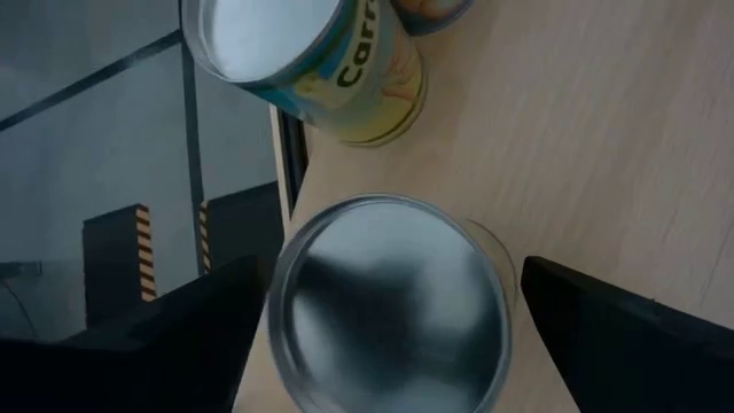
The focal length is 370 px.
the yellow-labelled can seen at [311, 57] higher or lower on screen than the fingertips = higher
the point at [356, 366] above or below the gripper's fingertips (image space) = below
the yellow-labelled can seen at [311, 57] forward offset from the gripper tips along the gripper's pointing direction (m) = 0.03
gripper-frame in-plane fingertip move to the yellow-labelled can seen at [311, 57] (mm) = left: 29, up: 61
